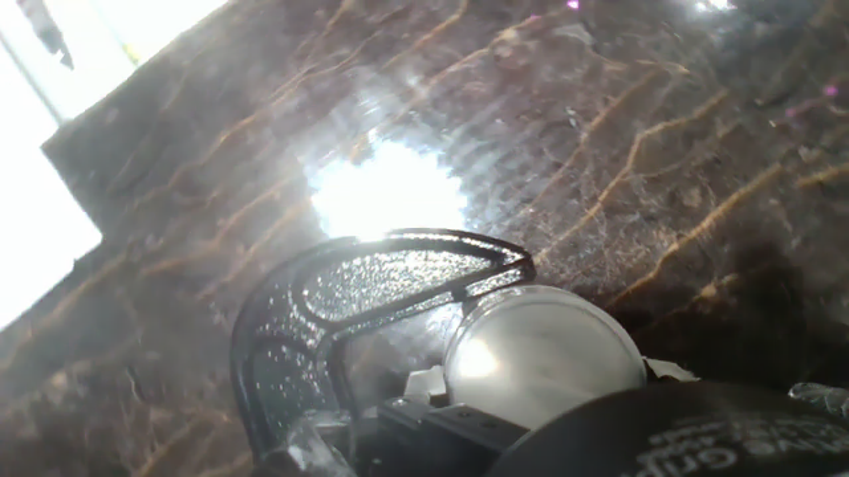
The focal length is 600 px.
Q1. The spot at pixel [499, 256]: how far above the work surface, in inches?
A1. 0.7 inches

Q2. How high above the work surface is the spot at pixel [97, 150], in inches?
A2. 0.0 inches

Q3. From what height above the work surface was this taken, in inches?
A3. 10.7 inches

